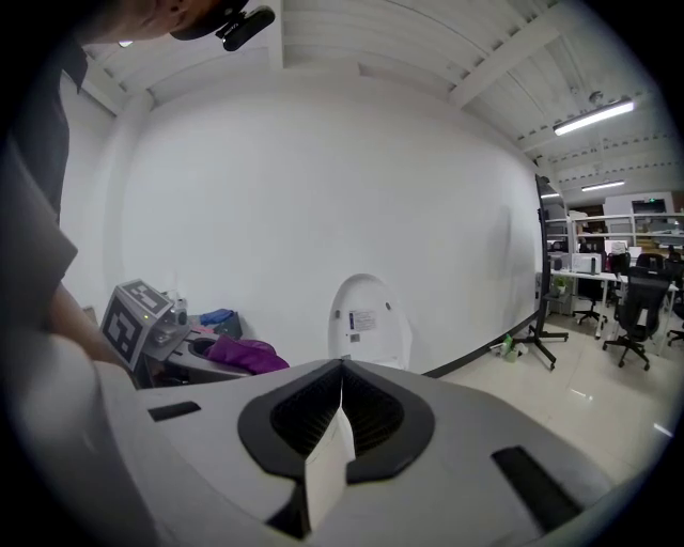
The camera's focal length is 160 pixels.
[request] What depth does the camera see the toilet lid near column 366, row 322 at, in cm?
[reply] 81.1
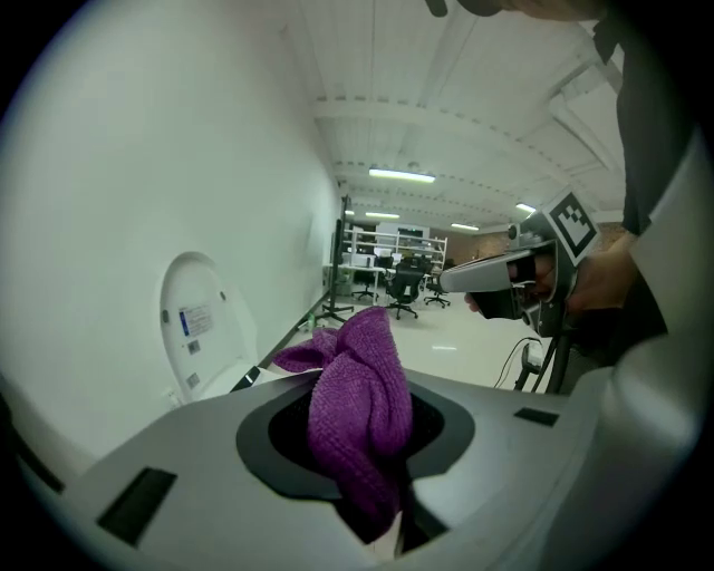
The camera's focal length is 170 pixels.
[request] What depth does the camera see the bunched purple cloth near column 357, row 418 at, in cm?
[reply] 6.3
